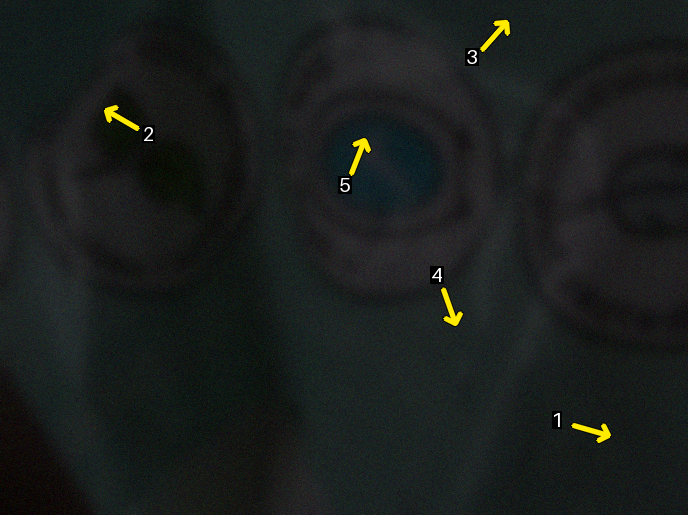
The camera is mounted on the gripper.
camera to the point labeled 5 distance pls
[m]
Approximately 0.067 meters.
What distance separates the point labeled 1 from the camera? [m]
Approximately 0.064 meters.
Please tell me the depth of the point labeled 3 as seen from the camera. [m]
Approximately 0.066 meters.
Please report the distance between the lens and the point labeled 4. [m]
Approximately 0.065 meters.
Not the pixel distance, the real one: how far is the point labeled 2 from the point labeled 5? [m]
Approximately 0.017 meters.
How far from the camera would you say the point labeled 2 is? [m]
Approximately 0.072 meters.
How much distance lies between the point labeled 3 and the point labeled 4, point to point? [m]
Approximately 0.018 meters.
